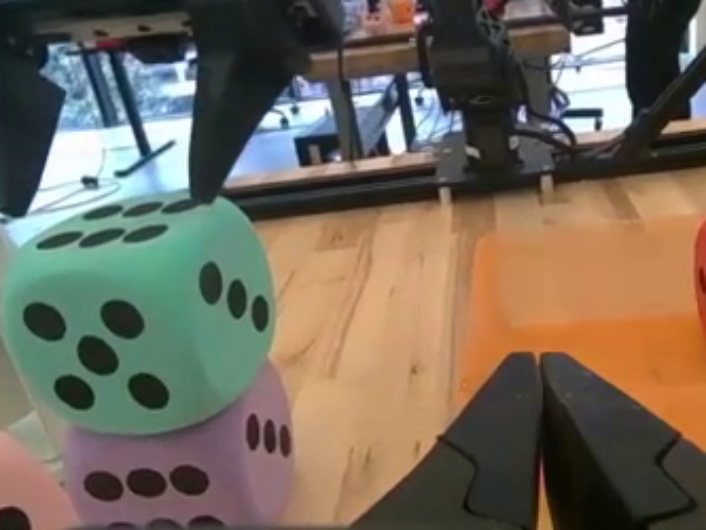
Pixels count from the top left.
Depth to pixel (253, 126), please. 0.299 metres
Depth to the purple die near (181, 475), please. 0.318 metres
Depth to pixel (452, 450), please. 0.070 metres
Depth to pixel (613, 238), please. 0.431 metres
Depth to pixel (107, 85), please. 4.848 metres
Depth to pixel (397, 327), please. 0.503 metres
